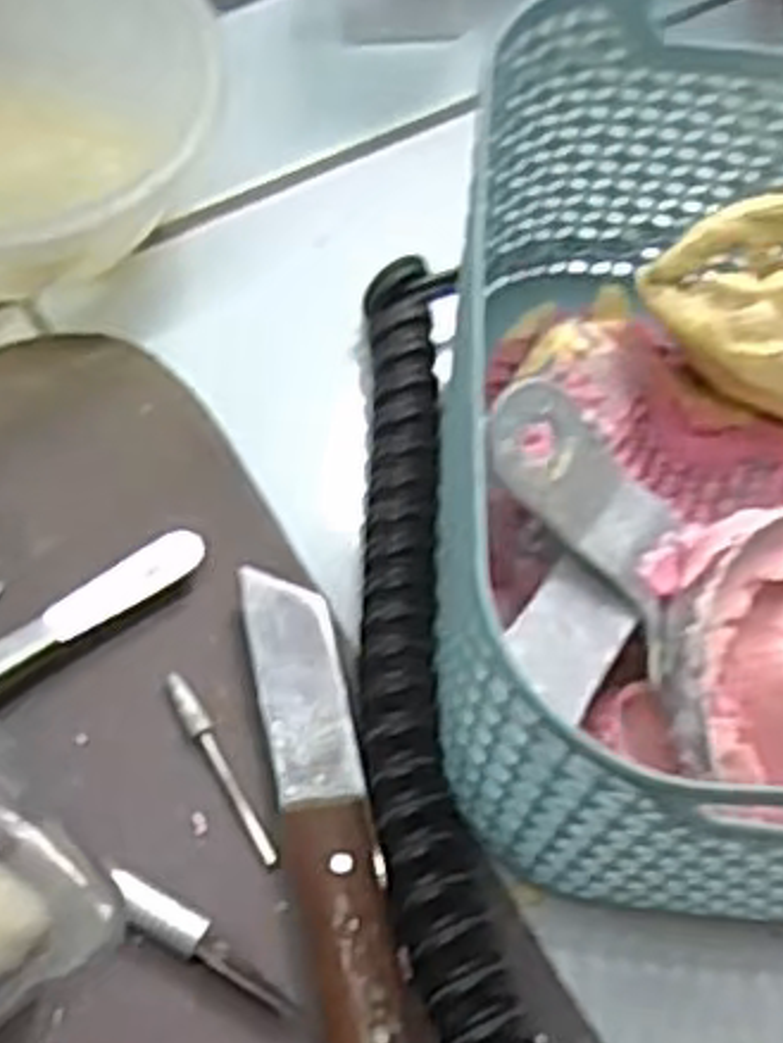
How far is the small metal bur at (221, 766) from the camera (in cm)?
27.1
